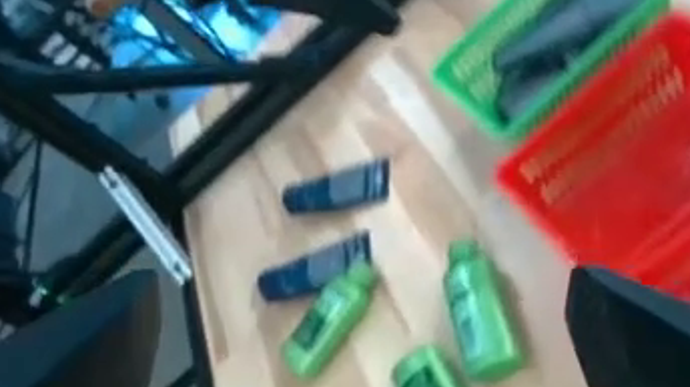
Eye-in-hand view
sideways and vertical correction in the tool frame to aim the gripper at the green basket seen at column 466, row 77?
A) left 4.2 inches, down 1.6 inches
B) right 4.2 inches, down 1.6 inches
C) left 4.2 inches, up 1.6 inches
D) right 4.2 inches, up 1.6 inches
B
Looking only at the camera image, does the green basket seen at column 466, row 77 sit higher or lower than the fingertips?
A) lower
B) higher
B
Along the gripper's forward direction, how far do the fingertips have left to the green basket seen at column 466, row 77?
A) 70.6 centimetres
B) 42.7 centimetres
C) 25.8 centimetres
B
